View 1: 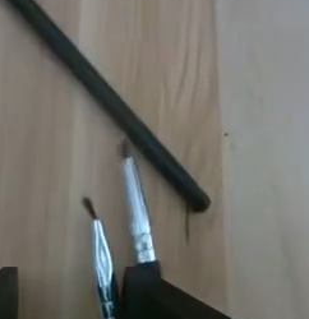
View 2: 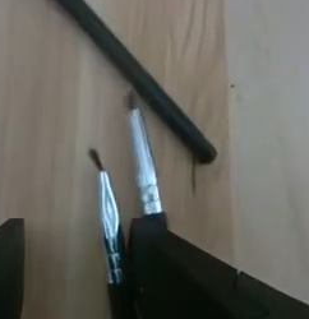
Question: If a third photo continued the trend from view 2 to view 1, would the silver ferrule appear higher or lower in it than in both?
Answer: Lower.

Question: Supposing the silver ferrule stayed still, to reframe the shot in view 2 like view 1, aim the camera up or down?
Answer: Up.

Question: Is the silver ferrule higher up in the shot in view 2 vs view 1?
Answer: Yes.

